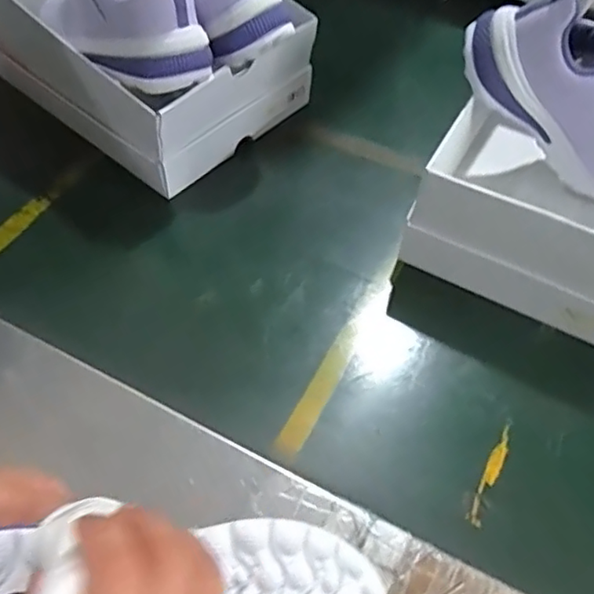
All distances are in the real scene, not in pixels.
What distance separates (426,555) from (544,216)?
0.269 metres

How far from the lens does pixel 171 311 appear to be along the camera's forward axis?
0.554 m

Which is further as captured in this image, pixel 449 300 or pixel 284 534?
pixel 449 300

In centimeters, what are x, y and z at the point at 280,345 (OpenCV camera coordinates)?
(-1.5, 4.4, 53.4)

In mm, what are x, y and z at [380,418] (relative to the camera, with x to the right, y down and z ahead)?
(68, 99, 488)

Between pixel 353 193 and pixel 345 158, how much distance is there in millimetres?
60

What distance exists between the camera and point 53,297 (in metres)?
0.547

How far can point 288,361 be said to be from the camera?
522mm

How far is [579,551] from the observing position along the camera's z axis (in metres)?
0.441

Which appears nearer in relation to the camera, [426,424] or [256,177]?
[426,424]

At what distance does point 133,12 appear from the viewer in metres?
0.523

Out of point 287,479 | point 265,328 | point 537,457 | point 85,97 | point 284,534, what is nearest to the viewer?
point 284,534

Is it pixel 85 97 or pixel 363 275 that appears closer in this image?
pixel 363 275

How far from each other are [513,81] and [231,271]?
0.309 meters

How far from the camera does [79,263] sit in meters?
0.581

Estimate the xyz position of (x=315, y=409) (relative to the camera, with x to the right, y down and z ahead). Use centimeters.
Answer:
(1.5, 9.1, 48.6)

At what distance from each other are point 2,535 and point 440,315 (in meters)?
0.397

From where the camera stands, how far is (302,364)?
1.701 feet

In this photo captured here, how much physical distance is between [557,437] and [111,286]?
0.410 meters

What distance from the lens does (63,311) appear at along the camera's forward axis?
53.8 cm

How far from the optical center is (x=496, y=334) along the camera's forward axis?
546 mm

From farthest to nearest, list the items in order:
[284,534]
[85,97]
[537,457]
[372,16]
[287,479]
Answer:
[372,16] → [85,97] → [537,457] → [287,479] → [284,534]

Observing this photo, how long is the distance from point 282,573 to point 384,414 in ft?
0.637
